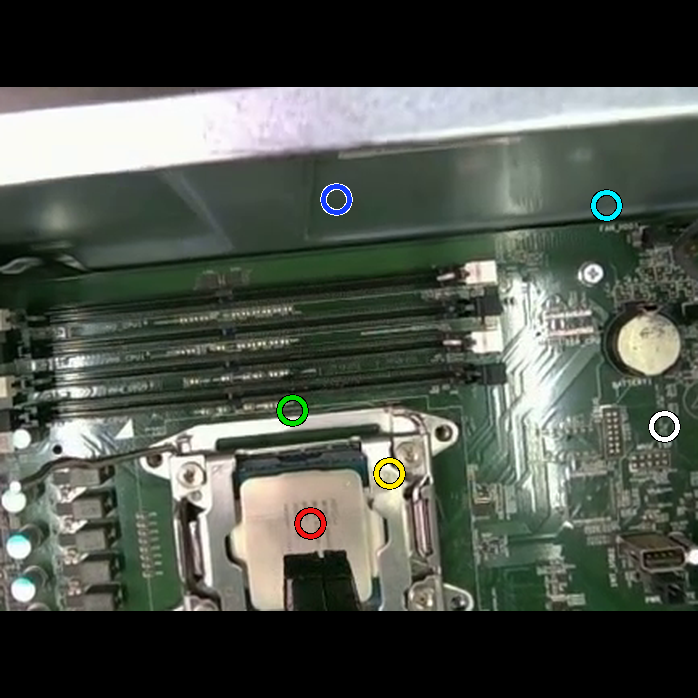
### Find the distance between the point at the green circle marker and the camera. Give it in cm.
20.6 centimetres

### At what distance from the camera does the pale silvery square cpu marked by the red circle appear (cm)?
20.0 centimetres

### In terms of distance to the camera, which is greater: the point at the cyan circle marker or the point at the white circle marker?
The point at the white circle marker

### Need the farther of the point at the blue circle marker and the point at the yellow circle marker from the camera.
The point at the yellow circle marker

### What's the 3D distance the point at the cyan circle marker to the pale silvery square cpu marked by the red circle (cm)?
12.7 centimetres

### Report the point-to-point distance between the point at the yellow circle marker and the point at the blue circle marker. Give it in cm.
9.7 centimetres

